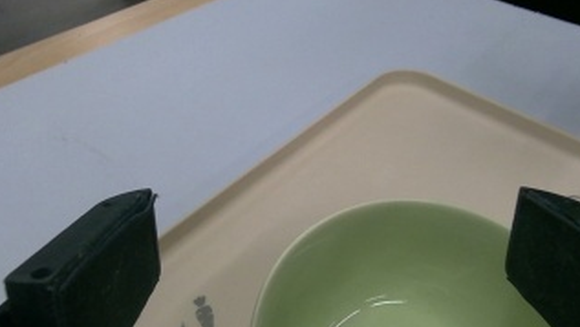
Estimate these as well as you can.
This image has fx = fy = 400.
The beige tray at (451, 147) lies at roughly 283 mm from the camera.
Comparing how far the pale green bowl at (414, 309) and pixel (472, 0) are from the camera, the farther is pixel (472, 0).
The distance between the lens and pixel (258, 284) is 206 mm.
